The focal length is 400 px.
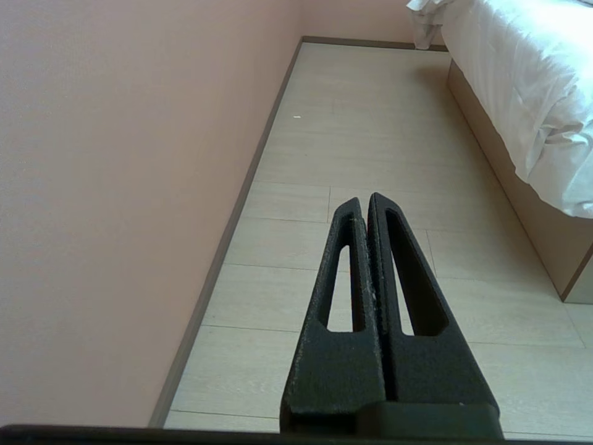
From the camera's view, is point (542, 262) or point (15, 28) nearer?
point (15, 28)

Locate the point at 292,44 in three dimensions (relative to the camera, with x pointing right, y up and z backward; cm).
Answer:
(-2.1, 96.1, -220.3)

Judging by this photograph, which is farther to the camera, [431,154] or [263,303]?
[431,154]

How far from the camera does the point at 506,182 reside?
1304mm

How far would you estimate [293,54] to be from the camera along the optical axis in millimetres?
2288

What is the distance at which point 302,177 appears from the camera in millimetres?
1400

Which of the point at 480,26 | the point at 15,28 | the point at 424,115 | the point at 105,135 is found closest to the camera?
the point at 15,28

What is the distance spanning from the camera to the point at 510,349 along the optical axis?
0.85 meters

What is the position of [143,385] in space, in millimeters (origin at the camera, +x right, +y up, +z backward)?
(-245, -262, -667)

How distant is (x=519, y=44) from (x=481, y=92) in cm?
27.5

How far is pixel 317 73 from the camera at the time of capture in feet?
7.30

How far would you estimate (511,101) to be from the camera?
0.90 meters

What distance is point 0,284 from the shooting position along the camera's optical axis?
36.8 centimetres

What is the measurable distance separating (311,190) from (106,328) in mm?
881

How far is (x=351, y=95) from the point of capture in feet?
6.53

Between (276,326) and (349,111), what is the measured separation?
1.21 meters

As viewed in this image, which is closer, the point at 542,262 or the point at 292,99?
the point at 542,262

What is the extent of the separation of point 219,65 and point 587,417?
1.08m

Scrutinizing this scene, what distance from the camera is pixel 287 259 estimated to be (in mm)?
1085

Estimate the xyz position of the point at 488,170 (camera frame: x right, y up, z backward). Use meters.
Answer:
(0.705, 0.190, -1.438)

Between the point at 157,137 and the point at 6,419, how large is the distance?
421 mm

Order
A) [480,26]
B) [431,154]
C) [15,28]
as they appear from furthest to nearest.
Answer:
[431,154]
[480,26]
[15,28]

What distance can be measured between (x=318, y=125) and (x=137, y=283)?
123.5 centimetres
